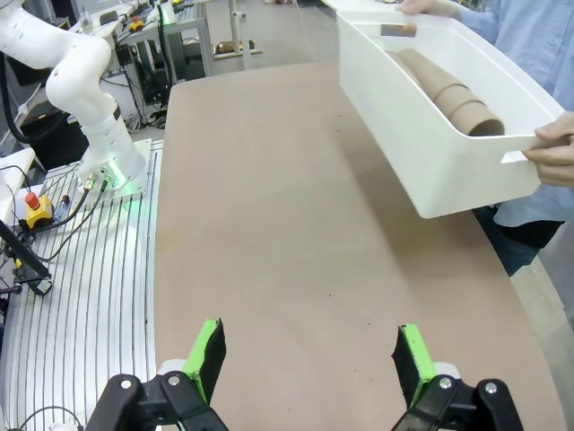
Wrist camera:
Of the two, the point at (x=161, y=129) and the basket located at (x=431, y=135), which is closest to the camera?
Pretty sure it's the basket located at (x=431, y=135).
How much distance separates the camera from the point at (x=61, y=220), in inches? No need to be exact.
Looks like 30 inches.
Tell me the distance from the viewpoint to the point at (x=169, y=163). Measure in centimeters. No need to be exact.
About 68 centimeters from the camera.
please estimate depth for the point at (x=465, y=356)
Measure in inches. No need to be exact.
It's about 16 inches away.
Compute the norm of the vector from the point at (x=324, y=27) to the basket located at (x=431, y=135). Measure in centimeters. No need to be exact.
Roughly 428 centimeters in a straight line.
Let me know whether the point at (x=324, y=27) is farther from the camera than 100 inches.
Yep
